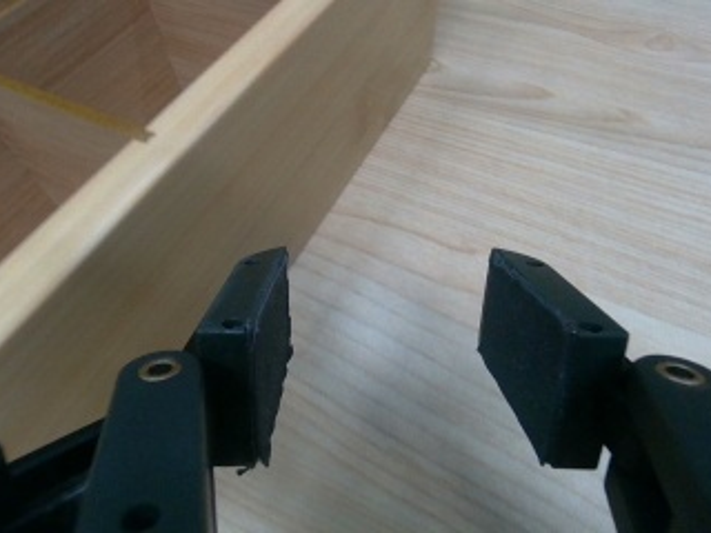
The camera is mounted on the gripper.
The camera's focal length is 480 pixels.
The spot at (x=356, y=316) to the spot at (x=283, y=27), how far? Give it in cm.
9 cm
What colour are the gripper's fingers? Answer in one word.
Black
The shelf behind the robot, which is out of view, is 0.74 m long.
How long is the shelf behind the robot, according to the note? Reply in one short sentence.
The shelf behind the robot is 0.74 m long.
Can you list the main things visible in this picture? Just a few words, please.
Gripper fingers, wooden box, wood-grain surface
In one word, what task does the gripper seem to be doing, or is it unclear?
Unclear
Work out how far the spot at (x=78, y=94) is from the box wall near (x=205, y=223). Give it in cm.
8 cm
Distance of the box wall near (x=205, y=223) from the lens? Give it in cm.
11 cm
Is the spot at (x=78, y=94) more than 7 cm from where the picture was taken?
yes
